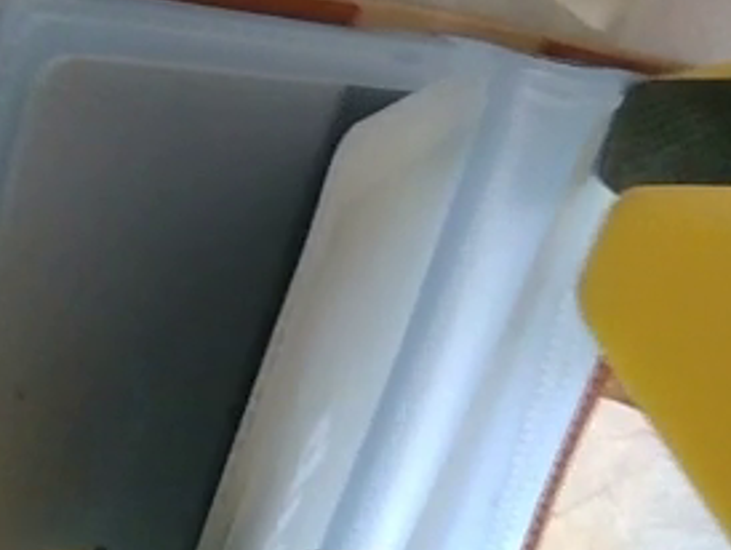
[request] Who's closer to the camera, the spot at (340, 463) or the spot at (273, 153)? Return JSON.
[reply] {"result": "spot at (273, 153)"}
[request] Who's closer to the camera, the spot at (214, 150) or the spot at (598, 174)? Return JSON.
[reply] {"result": "spot at (214, 150)"}
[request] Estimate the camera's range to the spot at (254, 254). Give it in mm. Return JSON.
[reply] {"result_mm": 105}
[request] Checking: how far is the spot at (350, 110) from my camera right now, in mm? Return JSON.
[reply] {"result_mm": 105}
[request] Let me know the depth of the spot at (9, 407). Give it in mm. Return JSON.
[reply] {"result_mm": 90}
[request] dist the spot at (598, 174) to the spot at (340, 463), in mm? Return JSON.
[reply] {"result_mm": 58}
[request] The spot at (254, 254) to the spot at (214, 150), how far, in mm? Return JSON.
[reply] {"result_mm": 14}
